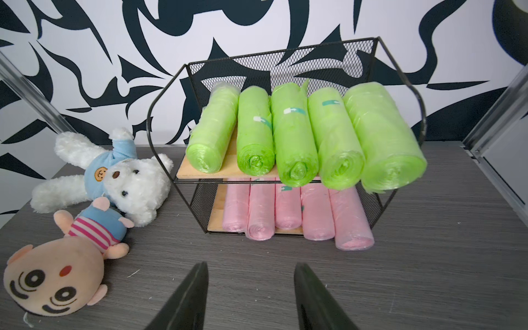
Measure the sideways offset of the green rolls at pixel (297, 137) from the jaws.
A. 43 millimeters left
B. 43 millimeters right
B
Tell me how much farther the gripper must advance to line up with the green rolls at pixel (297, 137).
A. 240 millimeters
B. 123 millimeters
B
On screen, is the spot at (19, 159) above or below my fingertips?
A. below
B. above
B
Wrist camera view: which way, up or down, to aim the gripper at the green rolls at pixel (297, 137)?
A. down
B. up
B
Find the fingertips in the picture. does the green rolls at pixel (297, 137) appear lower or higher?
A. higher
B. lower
A
